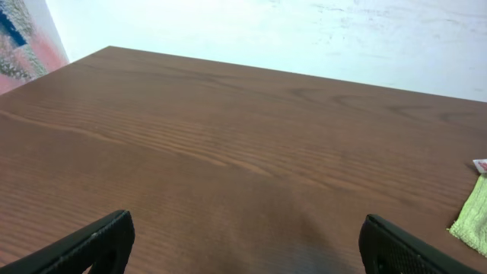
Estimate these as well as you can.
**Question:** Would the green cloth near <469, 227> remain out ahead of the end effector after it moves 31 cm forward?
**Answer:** No

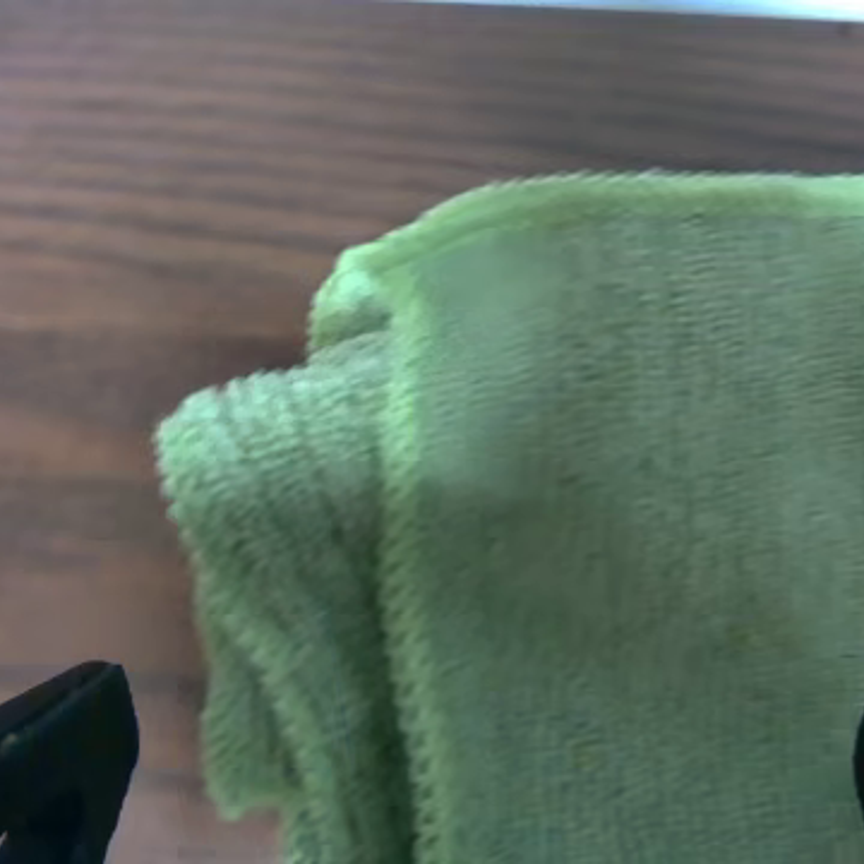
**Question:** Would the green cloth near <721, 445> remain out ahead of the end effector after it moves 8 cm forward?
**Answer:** No

